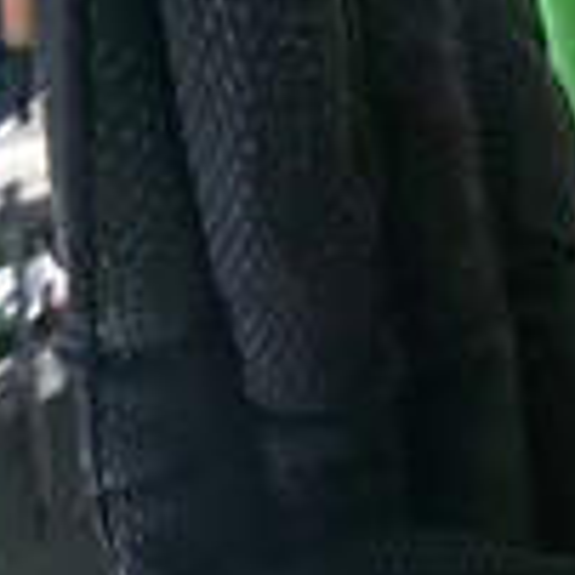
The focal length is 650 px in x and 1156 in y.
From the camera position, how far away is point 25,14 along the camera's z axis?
804mm

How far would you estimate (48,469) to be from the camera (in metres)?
0.80

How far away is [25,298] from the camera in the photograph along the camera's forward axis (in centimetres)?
78.1

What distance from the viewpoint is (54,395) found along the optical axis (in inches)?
31.60

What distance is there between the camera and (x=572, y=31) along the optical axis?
1272mm
